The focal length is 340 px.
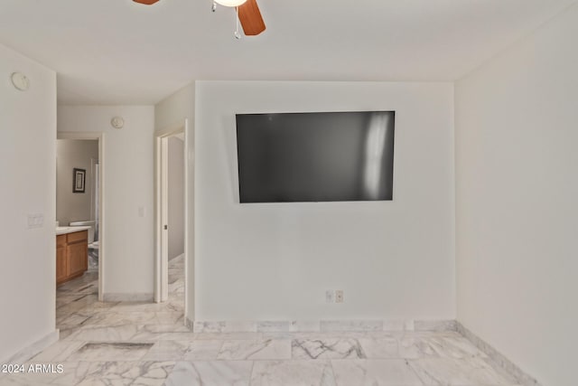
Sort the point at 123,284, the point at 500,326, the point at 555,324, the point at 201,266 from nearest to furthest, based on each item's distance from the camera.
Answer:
the point at 555,324 < the point at 500,326 < the point at 201,266 < the point at 123,284

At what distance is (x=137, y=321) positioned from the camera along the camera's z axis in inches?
133

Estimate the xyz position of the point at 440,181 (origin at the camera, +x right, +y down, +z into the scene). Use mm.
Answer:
(1412, -110, 3145)

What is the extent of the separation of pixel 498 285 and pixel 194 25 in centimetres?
282

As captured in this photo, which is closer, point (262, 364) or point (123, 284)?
point (262, 364)

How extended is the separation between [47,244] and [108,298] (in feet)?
4.76

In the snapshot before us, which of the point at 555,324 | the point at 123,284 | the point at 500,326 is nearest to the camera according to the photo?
the point at 555,324

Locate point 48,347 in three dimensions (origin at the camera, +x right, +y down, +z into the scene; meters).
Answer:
(-1.99, 1.27, 2.78)

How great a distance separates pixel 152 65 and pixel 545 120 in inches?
111

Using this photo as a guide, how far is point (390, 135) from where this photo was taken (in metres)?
3.03

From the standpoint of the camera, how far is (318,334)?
305cm

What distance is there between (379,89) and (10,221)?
3.18 meters

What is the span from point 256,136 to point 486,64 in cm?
196

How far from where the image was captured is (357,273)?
3137 millimetres

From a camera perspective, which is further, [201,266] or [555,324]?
[201,266]

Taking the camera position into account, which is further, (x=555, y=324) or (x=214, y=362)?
(x=214, y=362)

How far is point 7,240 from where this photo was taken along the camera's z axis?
2.42 meters

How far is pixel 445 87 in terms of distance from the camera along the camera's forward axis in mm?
3148

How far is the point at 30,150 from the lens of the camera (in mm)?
2619

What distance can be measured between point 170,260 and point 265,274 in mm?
3480

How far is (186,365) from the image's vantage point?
2.54 m

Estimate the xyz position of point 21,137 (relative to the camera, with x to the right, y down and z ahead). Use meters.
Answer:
(-2.02, -0.42, 2.54)

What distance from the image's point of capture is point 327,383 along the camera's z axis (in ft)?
7.53
